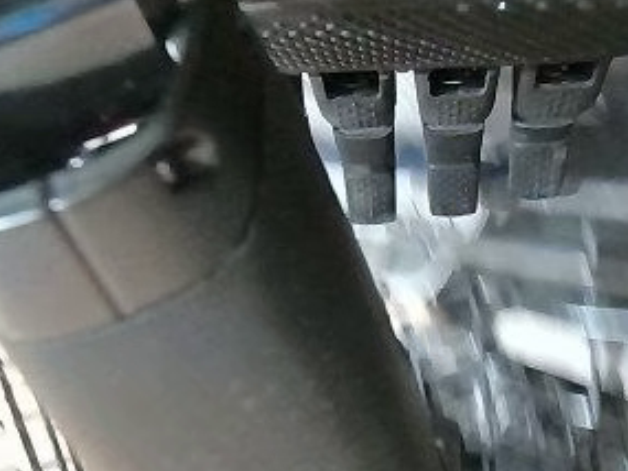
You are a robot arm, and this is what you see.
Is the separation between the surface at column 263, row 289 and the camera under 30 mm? No
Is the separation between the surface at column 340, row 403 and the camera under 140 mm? Yes
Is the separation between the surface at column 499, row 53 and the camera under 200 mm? Yes
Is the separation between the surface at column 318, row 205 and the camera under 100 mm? Yes
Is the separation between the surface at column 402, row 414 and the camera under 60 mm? No
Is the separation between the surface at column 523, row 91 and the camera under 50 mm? No
